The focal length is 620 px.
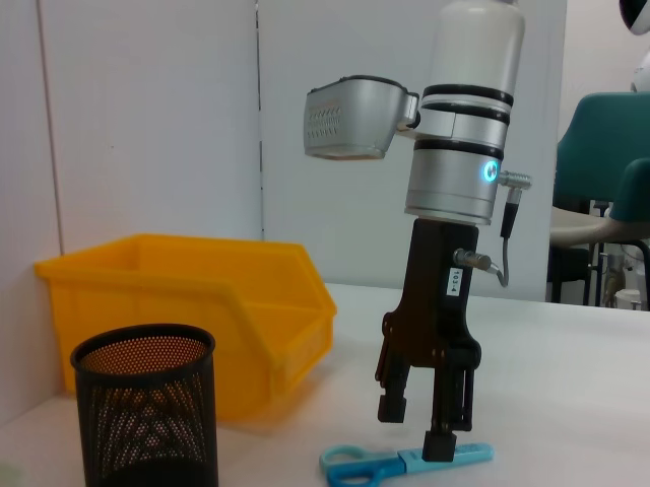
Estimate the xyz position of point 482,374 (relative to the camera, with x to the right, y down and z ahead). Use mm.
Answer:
(153, 120, 577)

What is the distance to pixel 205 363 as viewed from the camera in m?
0.359

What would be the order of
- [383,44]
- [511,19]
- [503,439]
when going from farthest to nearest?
[383,44] > [503,439] > [511,19]

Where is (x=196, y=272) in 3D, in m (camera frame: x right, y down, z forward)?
(-0.120, 0.026, 0.613)

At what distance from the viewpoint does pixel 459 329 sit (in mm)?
375

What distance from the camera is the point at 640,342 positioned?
2.131ft

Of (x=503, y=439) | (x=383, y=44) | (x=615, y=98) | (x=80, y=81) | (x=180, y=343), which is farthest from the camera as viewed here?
(x=615, y=98)

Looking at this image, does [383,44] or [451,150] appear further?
[383,44]

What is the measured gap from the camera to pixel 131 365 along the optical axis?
1.319 ft

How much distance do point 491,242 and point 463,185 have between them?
494 millimetres

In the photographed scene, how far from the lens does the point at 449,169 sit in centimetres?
36.1

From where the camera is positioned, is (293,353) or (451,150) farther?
(293,353)

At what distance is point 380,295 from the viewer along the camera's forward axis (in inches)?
33.02

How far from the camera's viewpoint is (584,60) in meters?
2.173

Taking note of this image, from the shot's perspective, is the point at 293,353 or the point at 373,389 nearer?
the point at 293,353

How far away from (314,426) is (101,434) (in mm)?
183

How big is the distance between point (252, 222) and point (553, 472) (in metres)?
0.569

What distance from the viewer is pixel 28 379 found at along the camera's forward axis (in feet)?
1.684

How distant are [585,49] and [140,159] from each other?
77.84 inches

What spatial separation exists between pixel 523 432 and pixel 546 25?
512 millimetres

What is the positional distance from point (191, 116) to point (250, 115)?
155 mm

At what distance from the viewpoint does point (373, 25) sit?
0.813 meters

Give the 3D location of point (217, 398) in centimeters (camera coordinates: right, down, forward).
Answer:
(-7.9, 12.0, 48.7)
